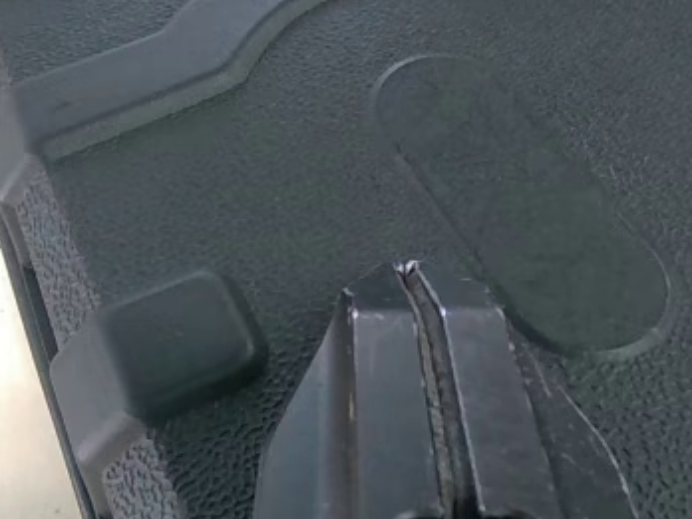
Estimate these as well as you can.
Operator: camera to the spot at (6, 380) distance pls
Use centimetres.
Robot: 15.1
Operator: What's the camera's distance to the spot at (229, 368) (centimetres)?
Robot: 10.4
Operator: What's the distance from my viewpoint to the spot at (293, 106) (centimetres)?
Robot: 13.3
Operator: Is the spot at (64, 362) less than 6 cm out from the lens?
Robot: Nope.
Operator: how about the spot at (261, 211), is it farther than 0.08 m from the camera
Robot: Yep.
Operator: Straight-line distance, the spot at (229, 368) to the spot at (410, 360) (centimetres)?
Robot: 4.0
